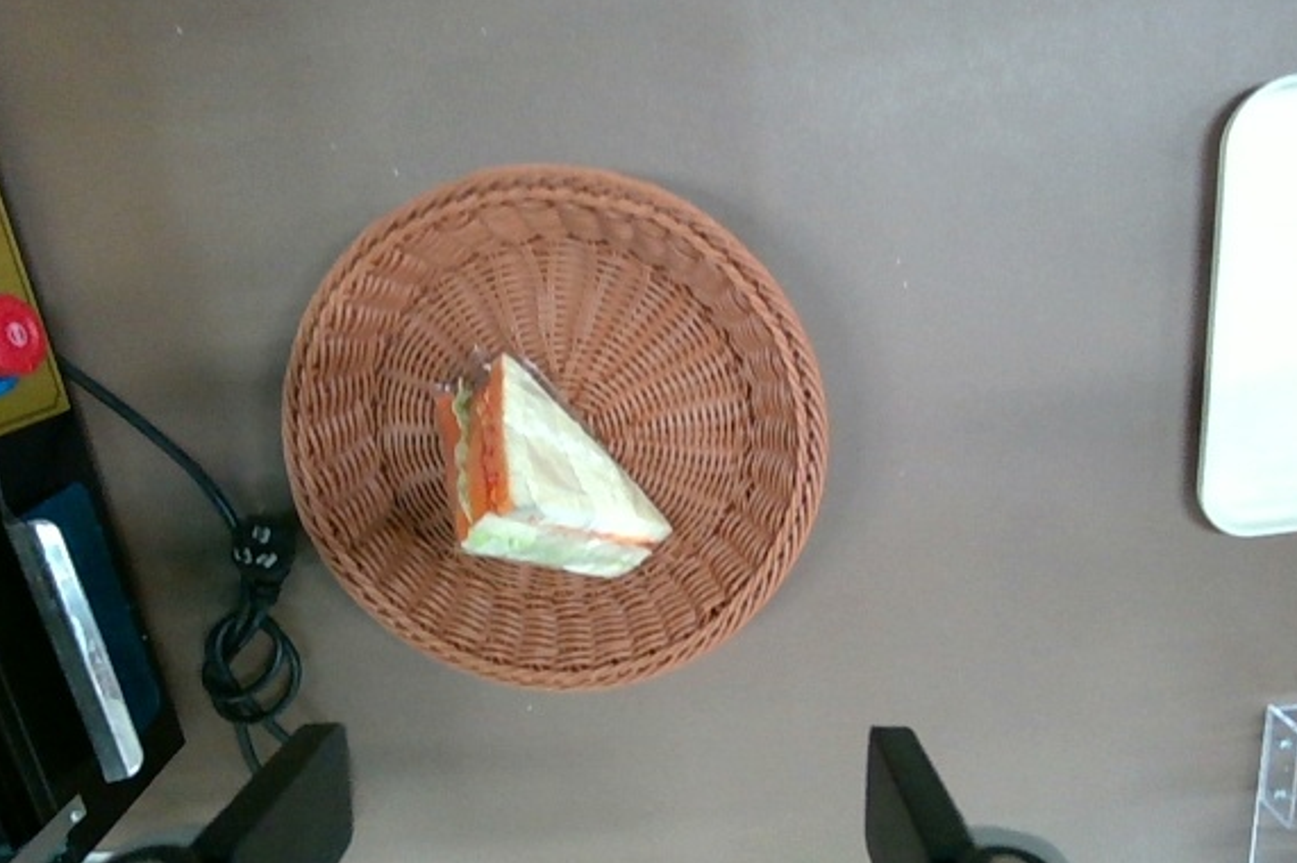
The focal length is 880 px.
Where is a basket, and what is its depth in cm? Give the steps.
Location: (698, 264)
Opposite edges: (282, 426), (827, 426)
Size in the image = 827 - 282 = 545 px
Actual size ~ 29.4 cm
Depth = focal length * actual size / size in the image = 880 * 29.4 / 545 = 47.5 cm
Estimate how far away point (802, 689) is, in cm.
57.8
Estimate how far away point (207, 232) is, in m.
0.493
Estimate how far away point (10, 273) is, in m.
0.468
